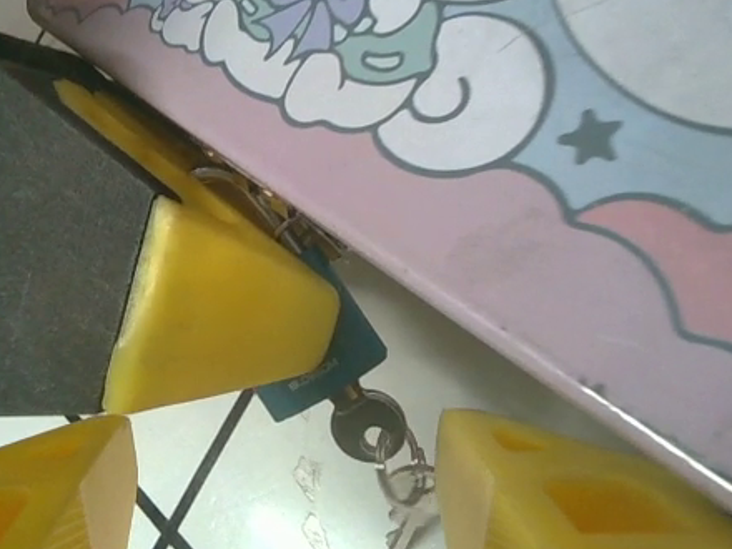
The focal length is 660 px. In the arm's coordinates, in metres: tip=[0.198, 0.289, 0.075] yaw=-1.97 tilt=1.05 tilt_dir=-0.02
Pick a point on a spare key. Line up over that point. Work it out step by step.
Spare key: at (408, 526)
Going straight down, the gripper lands at: (408, 469)
Gap right in the image ~ -0.011 m
Gap up in the image ~ -0.010 m
Image right, in the arm's axes = (cos(yaw), sin(yaw)) = (cos(-1.97), sin(-1.97)) = (-0.389, -0.921)
Image up, in the arm's axes = (-sin(yaw), cos(yaw)) = (0.921, -0.389)
Move = gap right * image right + gap up * image up = -0.011 * (-0.389, -0.921) + (-0.010) * (0.921, -0.389) = (-0.005, 0.014) m
Goal = tip + move = (0.198, 0.289) + (-0.005, 0.014) = (0.193, 0.303) m
Distance to move = sqrt((-0.005)**2 + 0.014**2) = 0.015 m
Lined up before moving (within 0.02 m)? 0.015 < 0.02, so yes
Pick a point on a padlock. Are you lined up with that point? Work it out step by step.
Padlock: at (325, 340)
Going straight down, the gripper lands at: (408, 469)
Gap right in the image ~ -0.001 m
Gap up in the image ~ 0.019 m
Image right, in the arm's axes = (cos(yaw), sin(yaw)) = (cos(-1.97), sin(-1.97)) = (-0.389, -0.921)
Image up, in the arm's axes = (-sin(yaw), cos(yaw)) = (0.921, -0.389)
Move = gap right * image right + gap up * image up = -0.001 * (-0.389, -0.921) + 0.019 * (0.921, -0.389) = (0.018, -0.006) m
Goal = tip + move = (0.198, 0.289) + (0.018, -0.006) = (0.216, 0.283) m
Distance to move = sqrt(0.018**2 + (-0.006)**2) = 0.019 m
Lined up (within 0.02 m)? 0.019 < 0.02, so yes
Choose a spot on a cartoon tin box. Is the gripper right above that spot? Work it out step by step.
Cartoon tin box: at (538, 98)
Going straight down, the gripper lands at: (408, 469)
Gap right in the image ~ 0.044 m
Gap up in the image ~ 0.035 m
Image right, in the arm's axes = (cos(yaw), sin(yaw)) = (cos(-1.97), sin(-1.97)) = (-0.389, -0.921)
Image up, in the arm's axes = (-sin(yaw), cos(yaw)) = (0.921, -0.389)
Move = gap right * image right + gap up * image up = 0.044 * (-0.389, -0.921) + 0.035 * (0.921, -0.389) = (0.015, -0.054) m
Goal = tip + move = (0.198, 0.289) + (0.015, -0.054) = (0.213, 0.235) m
Distance to move = sqrt(0.015**2 + (-0.054)**2) = 0.056 m
Lined up (within 0.02 m)? 0.056 >= 0.02, so no
